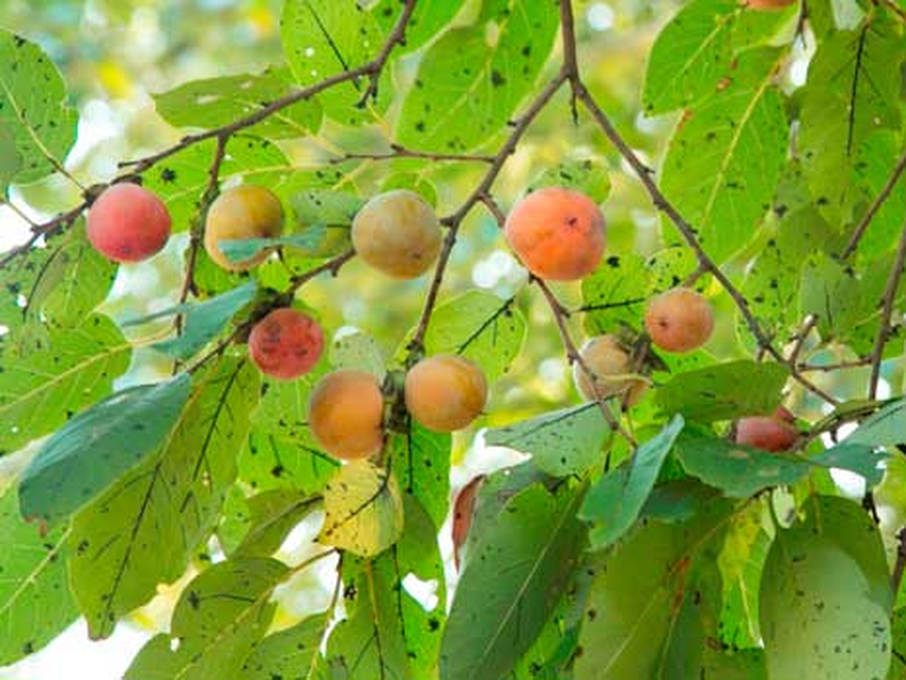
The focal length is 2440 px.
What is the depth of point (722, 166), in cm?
107.9
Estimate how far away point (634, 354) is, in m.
0.89
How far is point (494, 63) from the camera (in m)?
1.08
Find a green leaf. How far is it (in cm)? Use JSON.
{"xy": [162, 502], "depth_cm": 82.7}
